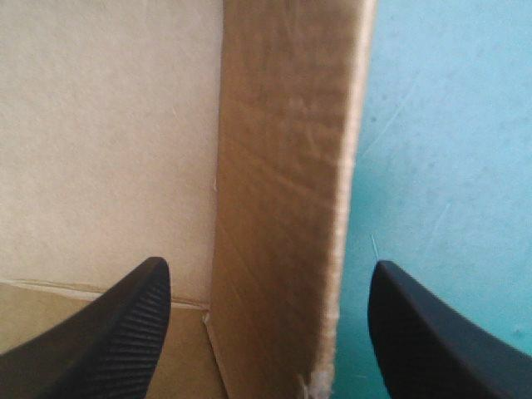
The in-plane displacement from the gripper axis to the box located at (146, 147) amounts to 5.4cm left and 2.2cm up.
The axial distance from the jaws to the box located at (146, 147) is 7.2cm.
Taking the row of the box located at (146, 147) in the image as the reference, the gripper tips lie below it.
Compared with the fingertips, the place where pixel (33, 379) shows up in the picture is lower.
